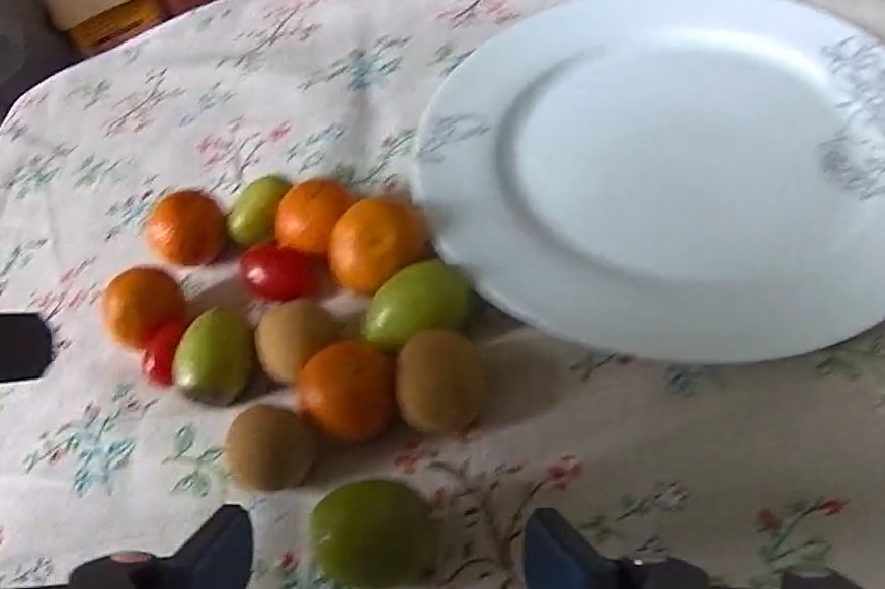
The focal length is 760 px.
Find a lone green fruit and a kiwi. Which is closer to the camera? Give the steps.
Lone green fruit: pixel (374, 535), depth: about 18.3 cm
Kiwi: pixel (270, 443), depth: about 21.2 cm
Depths: 18.3 < 21.2
Answer: lone green fruit
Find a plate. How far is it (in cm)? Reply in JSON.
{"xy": [678, 172], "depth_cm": 24.8}
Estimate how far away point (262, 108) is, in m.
0.354
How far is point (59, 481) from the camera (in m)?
0.254
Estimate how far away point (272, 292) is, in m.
0.265
